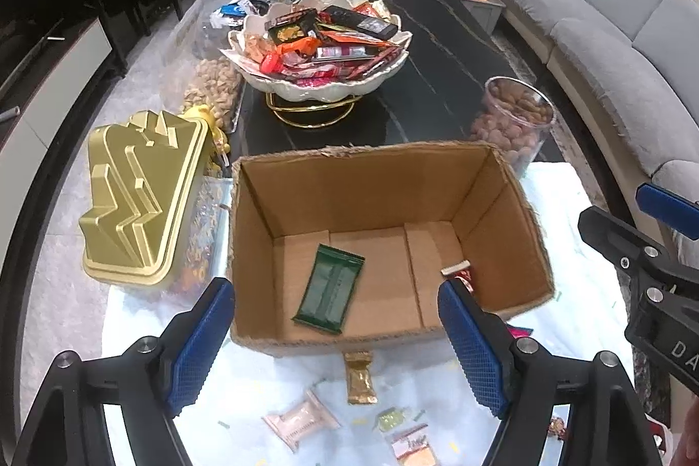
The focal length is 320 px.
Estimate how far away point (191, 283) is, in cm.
31.0
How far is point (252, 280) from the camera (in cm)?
25.3
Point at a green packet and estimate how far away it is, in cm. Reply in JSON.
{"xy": [329, 282], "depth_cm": 32.6}
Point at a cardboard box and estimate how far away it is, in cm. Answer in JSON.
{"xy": [509, 209], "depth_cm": 25.2}
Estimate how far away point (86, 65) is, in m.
0.99
